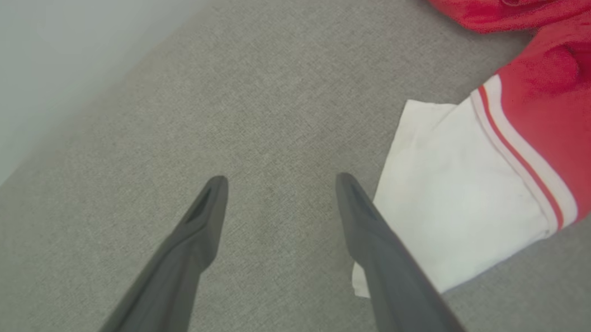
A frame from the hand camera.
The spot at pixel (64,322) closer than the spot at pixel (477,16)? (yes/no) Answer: No.
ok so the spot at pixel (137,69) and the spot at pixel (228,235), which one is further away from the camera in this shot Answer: The spot at pixel (137,69).
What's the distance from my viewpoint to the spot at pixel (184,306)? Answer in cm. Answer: 6.9cm.
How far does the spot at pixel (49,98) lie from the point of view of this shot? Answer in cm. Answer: 43.4cm.
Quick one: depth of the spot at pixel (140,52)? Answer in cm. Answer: 46.4cm.
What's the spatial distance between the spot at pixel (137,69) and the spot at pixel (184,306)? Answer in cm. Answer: 31.2cm.
